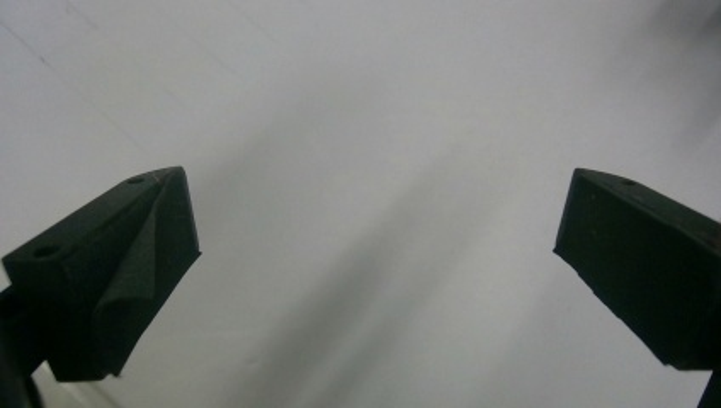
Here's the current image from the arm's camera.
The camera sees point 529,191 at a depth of 19.5cm.
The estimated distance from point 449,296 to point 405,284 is 2.2cm.
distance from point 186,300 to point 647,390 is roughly 21.4cm
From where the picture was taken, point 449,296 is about 17.3cm away.
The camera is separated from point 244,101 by 19.2cm.
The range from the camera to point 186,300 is 16.0cm.
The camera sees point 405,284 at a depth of 17.3cm.
